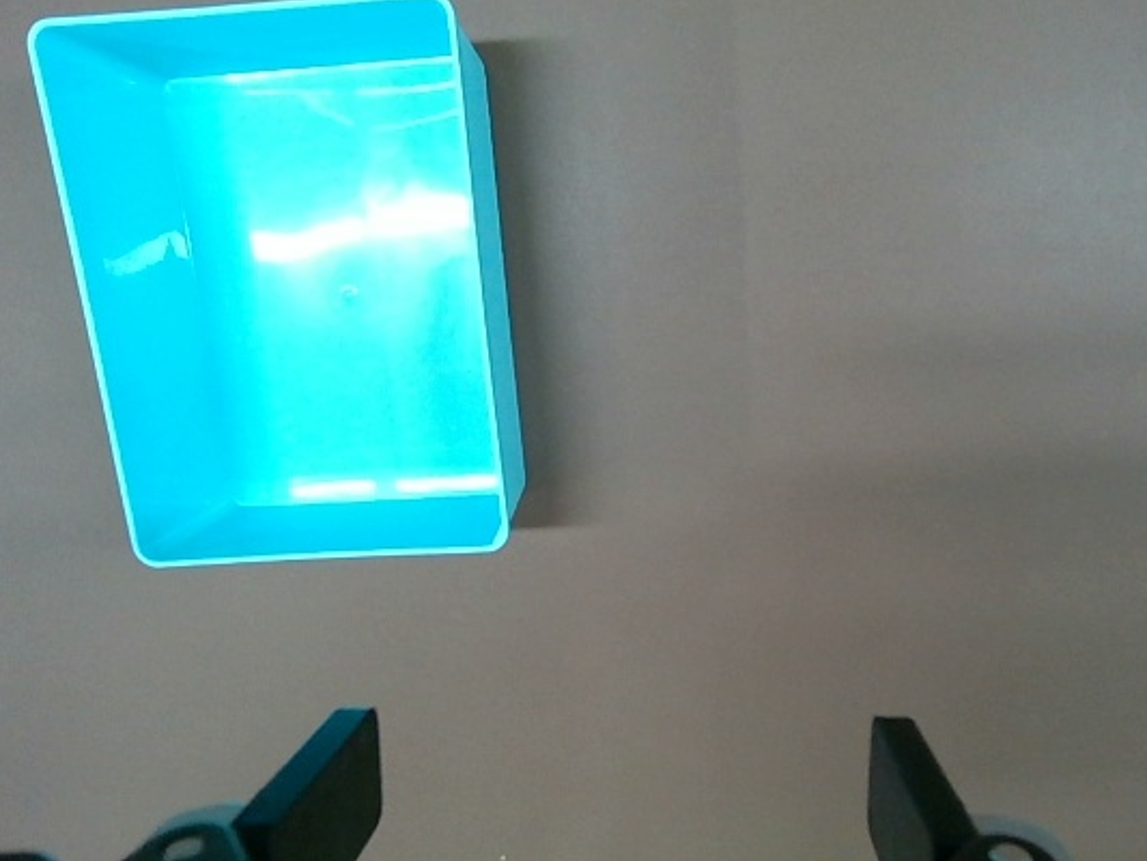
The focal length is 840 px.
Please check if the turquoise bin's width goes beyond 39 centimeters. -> Nope.
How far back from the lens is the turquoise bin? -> About 58.3 centimeters.
